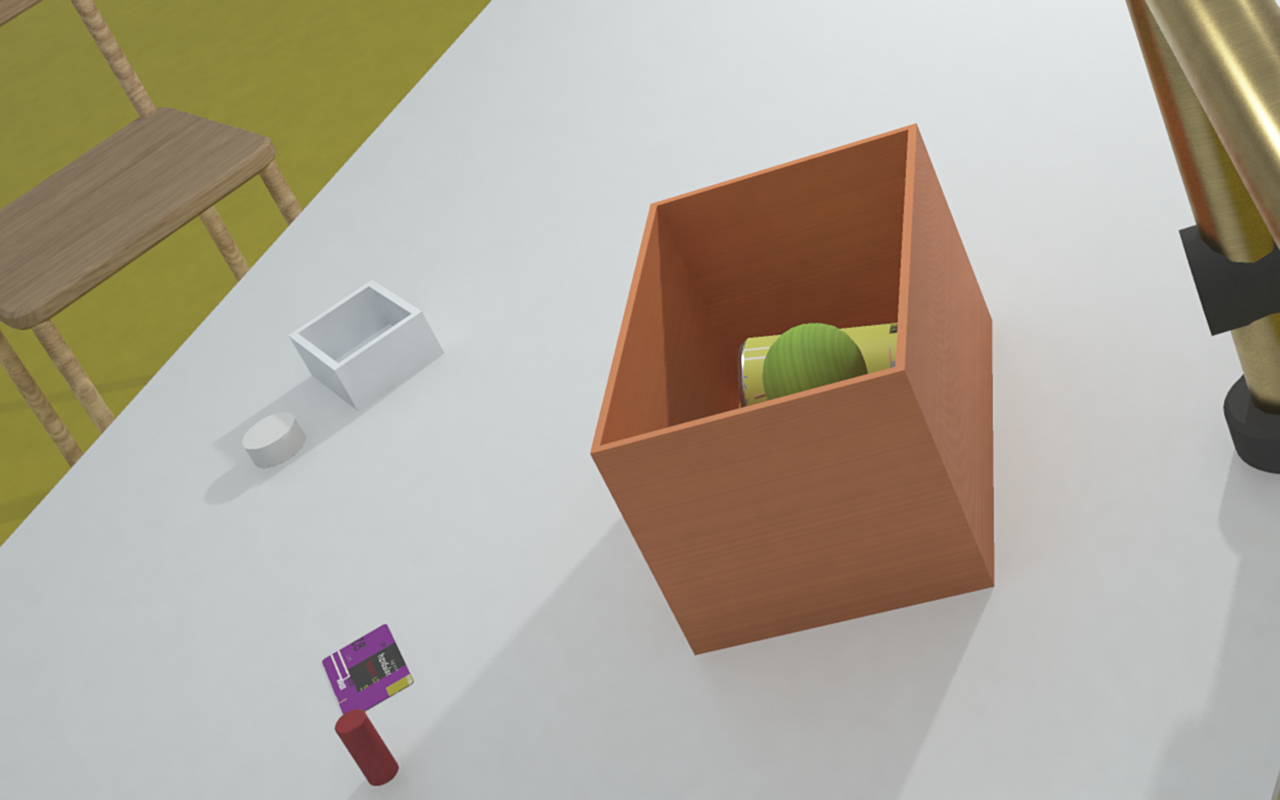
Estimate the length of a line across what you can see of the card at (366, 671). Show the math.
True size ≈ 5.3 cm
Edge pixels: (334, 690), (400, 653)
Apparent size = √((400 − 334)² + (690 − 653)²) = 76 px
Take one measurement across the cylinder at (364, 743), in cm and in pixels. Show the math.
True size ≈ 5.4 cm
Edge pixels: (345, 714), (388, 781)
Apparent size = √((388 − 345)² + (781 − 714)²) = 80 px
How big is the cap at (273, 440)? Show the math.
True size ≈ 4.9 cm
Edge pixels: (249, 455), (298, 425)
Apparent size = √((298 − 249)² + (455 − 425)²) = 57 px
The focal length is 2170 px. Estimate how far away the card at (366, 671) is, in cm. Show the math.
Depth = focal length × true size ÷ apparent size = 2170 × 5.3 ÷ 76 = 151.3 cm
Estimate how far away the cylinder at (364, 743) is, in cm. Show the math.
Depth = focal length × true size ÷ apparent size = 2170 × 5.4 ÷ 80 = 146.5 cm
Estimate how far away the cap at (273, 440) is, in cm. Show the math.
Depth = focal length × true size ÷ apparent size = 2170 × 4.9 ÷ 57 = 186.5 cm
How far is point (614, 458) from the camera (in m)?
1.311
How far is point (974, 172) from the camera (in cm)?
175.9
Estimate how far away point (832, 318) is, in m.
1.583
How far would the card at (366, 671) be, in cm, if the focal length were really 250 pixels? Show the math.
Depth = focal length × true size ÷ apparent size = 250 × 5.3 ÷ 76 = 17.4 cm
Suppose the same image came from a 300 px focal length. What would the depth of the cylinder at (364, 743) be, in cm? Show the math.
Depth = focal length × true size ÷ apparent size = 300 × 5.4 ÷ 80 = 20.2 cm
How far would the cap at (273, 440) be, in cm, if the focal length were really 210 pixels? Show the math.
Depth = focal length × true size ÷ apparent size = 210 × 4.9 ÷ 57 = 18.1 cm
